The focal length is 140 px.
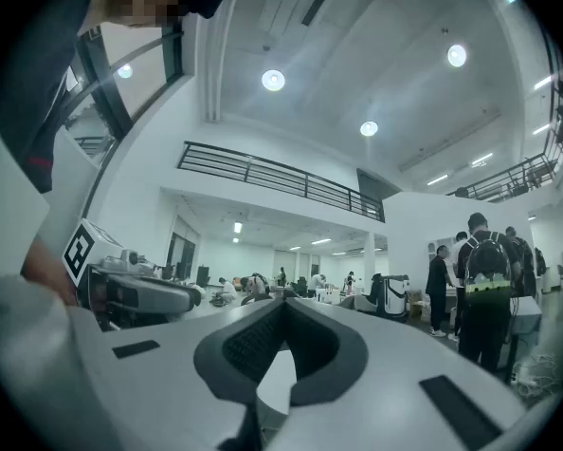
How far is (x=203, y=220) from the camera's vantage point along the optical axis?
5373 mm

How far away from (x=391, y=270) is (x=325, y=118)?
18.796ft

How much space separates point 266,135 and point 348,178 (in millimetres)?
3253

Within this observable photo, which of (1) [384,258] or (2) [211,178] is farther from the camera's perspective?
(1) [384,258]

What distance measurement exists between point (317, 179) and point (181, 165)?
12.623 feet

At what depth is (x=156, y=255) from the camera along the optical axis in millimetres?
2886

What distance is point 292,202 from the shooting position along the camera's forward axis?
3513 millimetres

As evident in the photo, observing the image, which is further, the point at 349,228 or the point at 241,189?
the point at 349,228

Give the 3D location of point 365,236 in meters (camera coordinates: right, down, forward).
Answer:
(2.788, 0.371, 4.344)

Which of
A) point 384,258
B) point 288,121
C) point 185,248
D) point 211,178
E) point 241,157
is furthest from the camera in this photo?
point 384,258

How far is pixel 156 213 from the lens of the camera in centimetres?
265.7

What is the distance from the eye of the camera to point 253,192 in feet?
10.679

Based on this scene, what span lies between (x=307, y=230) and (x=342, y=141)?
382.4 cm

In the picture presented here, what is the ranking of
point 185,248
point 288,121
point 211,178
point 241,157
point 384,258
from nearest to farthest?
point 211,178
point 241,157
point 288,121
point 185,248
point 384,258

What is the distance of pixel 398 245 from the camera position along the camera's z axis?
3.911m

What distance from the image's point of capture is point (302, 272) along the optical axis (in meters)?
7.611

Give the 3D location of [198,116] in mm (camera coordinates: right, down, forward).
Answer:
(-2395, -3158, 3235)

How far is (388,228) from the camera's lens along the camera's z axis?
4470 millimetres

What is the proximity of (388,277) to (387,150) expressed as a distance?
562.2 cm

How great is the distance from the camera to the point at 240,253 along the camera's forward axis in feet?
24.418

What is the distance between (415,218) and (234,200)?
5.263 meters

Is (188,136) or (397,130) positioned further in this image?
(397,130)

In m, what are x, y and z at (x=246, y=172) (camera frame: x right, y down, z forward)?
(-0.887, -1.363, 3.503)
